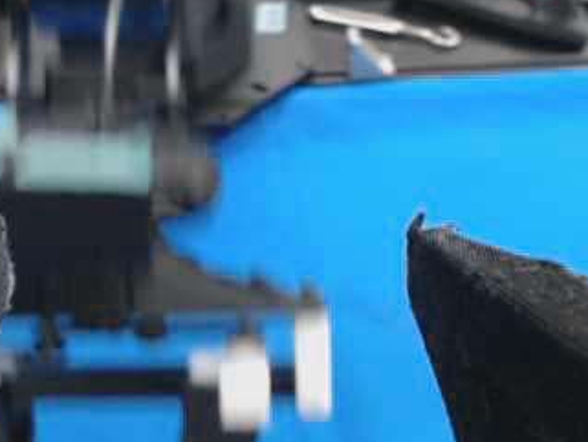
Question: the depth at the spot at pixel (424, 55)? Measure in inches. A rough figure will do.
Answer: 33 in from the camera.

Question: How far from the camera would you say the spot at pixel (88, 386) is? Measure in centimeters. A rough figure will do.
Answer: About 32 cm.

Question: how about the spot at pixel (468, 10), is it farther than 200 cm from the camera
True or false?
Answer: False

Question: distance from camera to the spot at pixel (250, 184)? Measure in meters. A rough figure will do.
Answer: I'd estimate 0.69 m.

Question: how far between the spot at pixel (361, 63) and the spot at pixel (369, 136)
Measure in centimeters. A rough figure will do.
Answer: 8 cm

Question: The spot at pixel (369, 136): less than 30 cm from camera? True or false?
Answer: False

